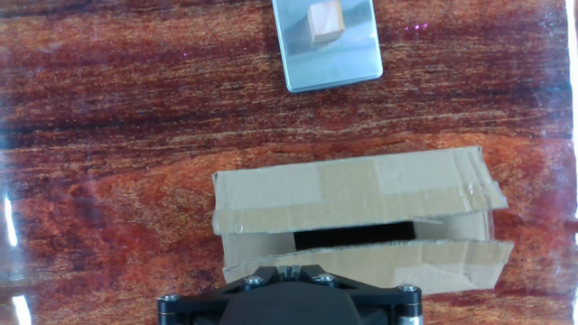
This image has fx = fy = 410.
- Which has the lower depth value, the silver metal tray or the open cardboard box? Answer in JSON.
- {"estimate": "open cardboard box"}
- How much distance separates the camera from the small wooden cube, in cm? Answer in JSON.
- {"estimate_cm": 40.6}
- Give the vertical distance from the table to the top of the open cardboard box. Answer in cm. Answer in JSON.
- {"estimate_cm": 17.7}
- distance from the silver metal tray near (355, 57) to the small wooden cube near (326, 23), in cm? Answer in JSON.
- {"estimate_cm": 5.5}
